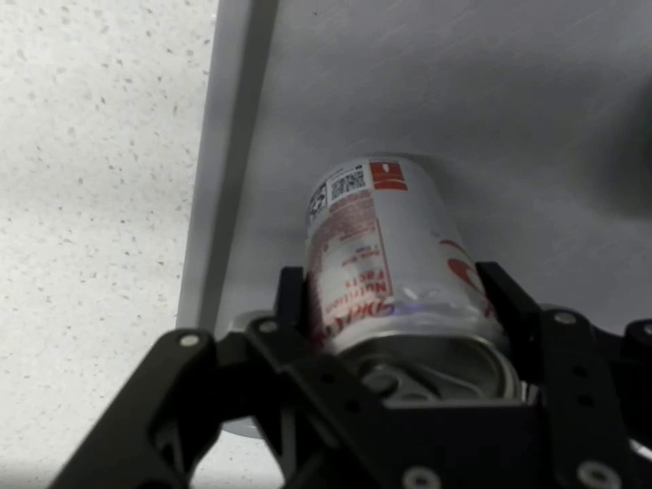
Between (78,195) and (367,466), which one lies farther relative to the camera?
(78,195)

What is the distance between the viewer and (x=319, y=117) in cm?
21.0

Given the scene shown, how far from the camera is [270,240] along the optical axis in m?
0.245

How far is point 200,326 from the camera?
26.0 cm

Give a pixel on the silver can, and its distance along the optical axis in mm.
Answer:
(375, 230), 155 mm

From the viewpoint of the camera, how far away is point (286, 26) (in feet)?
0.617

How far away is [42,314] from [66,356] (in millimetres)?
34

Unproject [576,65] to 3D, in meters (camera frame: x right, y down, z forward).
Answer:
(0.100, -0.071, 0.203)

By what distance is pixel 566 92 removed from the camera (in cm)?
20.9

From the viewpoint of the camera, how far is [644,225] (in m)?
0.249

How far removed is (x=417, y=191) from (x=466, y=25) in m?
0.069

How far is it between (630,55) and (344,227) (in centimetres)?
13.9

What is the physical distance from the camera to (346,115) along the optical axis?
210 mm

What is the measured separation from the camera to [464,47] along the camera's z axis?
19.6 centimetres

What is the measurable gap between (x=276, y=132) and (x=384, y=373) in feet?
0.398

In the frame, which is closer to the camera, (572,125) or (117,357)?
(572,125)

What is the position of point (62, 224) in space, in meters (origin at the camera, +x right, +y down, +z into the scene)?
(-0.129, -0.010, 0.237)

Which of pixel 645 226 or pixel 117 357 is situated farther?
pixel 117 357
